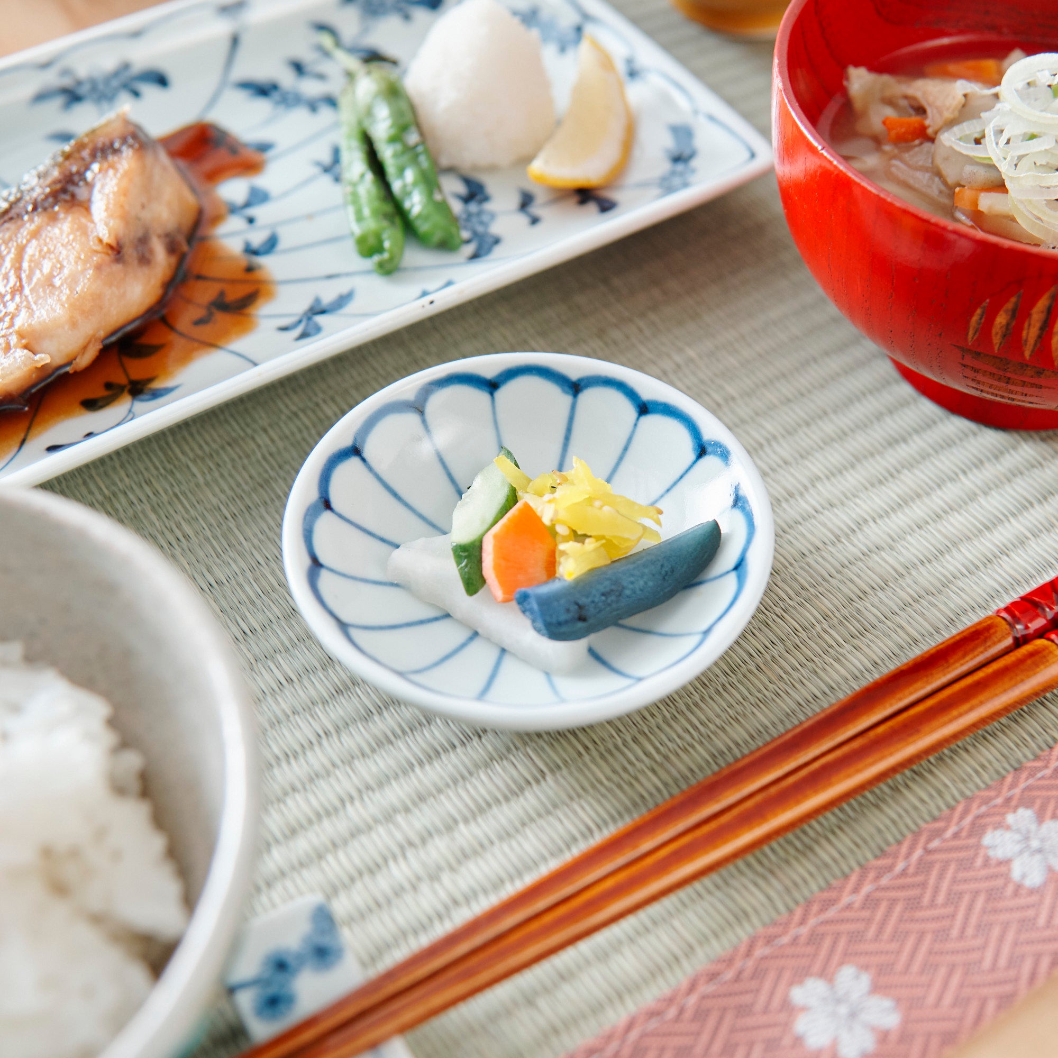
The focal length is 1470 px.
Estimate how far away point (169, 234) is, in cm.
37.2
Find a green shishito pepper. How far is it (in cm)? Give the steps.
Pixel: (398, 147)
Edge pixels: (324, 30), (448, 248)
Size in pixels = sqrt((448 - 324)^2 + (248 - 30)^2) = 251 px
Physical size: about 6.7 cm
Depth = focal length * physical size / size in pixels = 1470 * 6.7 / 251 = 39.2 cm
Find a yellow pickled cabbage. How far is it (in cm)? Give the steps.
Pixel: (584, 515)
Edge pixels: (495, 462), (656, 543)
Size in pixels = sqrt((656 - 495)^2 + (543 - 462)^2) = 180 px
Physical size: about 3.5 cm
Depth = focal length * physical size / size in pixels = 1470 * 3.5 / 180 = 28.6 cm
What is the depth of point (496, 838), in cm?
28.0
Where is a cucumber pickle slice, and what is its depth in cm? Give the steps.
Pixel: (479, 519)
Edge pixels: (463, 589), (501, 448)
Size in pixels = sqrt((501 - 463)^2 + (589 - 448)^2) = 146 px
Physical size: about 2.9 cm
Depth = focal length * physical size / size in pixels = 1470 * 2.9 / 146 = 29.2 cm
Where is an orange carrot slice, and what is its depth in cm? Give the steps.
Pixel: (517, 552)
Edge pixels: (501, 601), (531, 508)
Size in pixels = sqrt((531 - 501)^2 + (601 - 508)^2) = 98 px
Physical size: about 1.9 cm
Depth = focal length * physical size / size in pixels = 1470 * 1.9 / 98 = 28.5 cm
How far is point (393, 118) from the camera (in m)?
0.40
